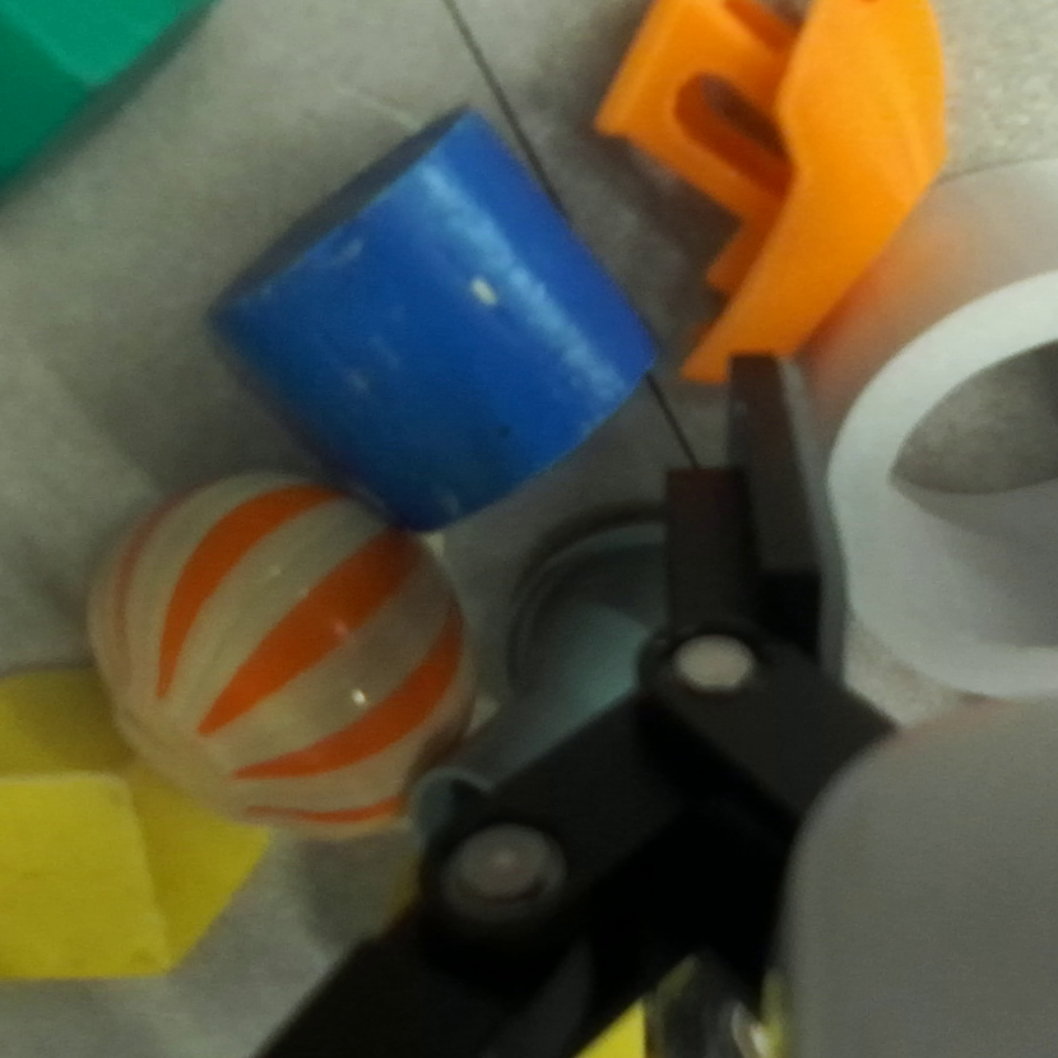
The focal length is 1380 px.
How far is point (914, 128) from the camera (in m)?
0.163
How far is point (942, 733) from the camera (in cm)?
8.1
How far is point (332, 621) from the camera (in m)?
0.169
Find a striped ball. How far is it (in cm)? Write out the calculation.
Position in the image: (270, 611)
Edges: (115, 551), (442, 751)
Apparent size = sqrt((442 - 115)^2 + (751 - 551)^2) = 383 px
True size: about 5.0 cm
Distance = focal length * true size / apparent size = 1380 * 5.0 / 383 = 18.0 cm
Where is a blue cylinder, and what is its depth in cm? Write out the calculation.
Position in the image: (431, 329)
Edges: (303, 439), (571, 230)
Apparent size = sqrt((571 - 303)^2 + (439 - 230)^2) = 340 px
True size: about 4.4 cm
Distance = focal length * true size / apparent size = 1380 * 4.4 / 340 = 17.9 cm
